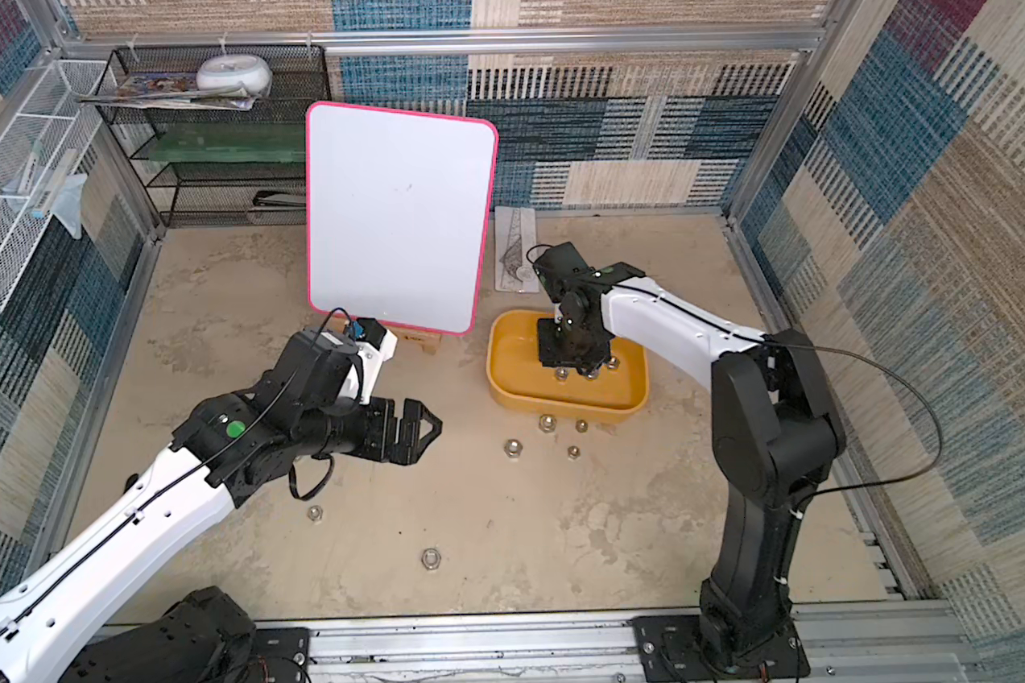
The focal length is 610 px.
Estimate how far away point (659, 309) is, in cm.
63.4
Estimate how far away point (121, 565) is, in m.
0.434
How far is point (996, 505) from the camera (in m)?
0.713
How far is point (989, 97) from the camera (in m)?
0.705
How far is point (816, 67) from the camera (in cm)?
98.5
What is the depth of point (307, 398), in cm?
55.5
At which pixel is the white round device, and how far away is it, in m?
(245, 73), 0.903 m
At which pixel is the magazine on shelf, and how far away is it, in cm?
(162, 91), 93.3 cm
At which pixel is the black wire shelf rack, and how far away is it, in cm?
(216, 132), 108.4 cm
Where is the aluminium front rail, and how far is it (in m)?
(916, 672), 0.739 m
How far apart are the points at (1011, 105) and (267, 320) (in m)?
1.042
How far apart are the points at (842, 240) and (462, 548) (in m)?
0.752
